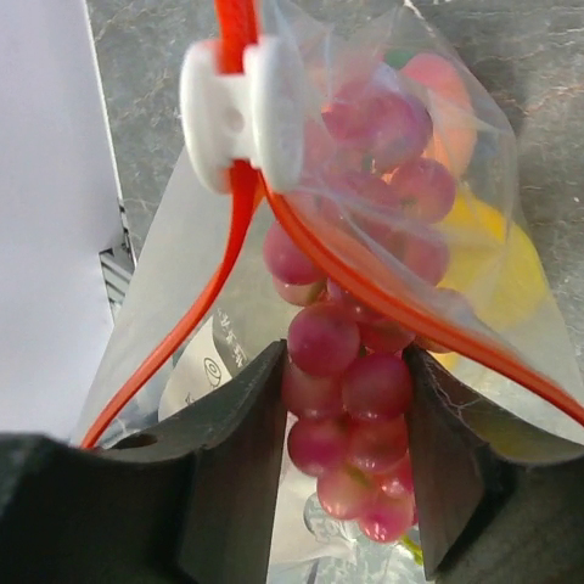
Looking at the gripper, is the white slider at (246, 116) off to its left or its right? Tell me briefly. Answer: Relative to my fingers, the white slider at (246, 116) is on my left.
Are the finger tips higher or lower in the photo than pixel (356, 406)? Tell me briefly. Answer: The finger tips are higher in the photo.
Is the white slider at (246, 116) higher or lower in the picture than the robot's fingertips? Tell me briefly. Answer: In the picture, the white slider at (246, 116) appears higher than the robot's fingertips.
